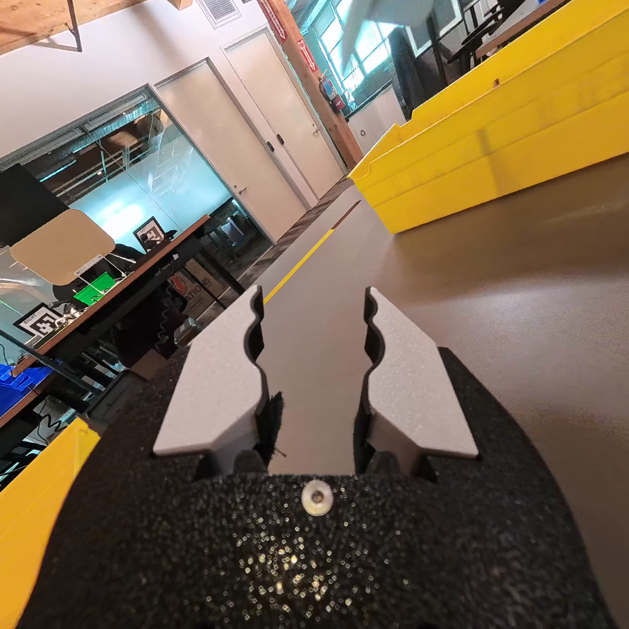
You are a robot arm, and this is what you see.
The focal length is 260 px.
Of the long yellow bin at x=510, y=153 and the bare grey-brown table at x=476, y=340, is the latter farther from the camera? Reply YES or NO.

NO

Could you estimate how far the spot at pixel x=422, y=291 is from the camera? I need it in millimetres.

260 mm

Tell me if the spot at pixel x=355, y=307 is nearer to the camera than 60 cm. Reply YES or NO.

YES

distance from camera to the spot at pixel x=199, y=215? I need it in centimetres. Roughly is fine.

368 cm

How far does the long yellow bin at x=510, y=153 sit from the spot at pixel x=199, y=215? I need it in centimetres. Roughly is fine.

406 cm

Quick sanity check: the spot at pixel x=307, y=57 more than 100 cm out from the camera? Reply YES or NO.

YES

